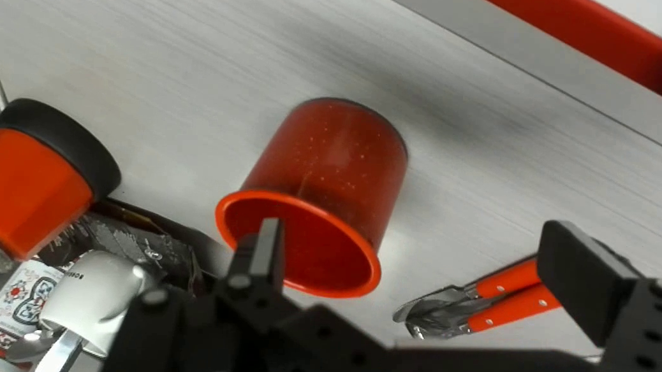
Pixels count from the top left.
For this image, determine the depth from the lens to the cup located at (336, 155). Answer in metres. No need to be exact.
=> 0.23 metres
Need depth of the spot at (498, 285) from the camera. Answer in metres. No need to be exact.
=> 0.32 metres
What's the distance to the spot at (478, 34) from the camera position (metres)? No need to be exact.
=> 0.21 metres
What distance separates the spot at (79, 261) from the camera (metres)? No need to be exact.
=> 0.50 metres
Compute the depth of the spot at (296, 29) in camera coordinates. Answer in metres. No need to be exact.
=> 0.24 metres
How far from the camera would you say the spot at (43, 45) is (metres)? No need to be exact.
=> 0.32 metres
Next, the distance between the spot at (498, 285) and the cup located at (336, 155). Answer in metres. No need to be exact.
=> 0.16 metres
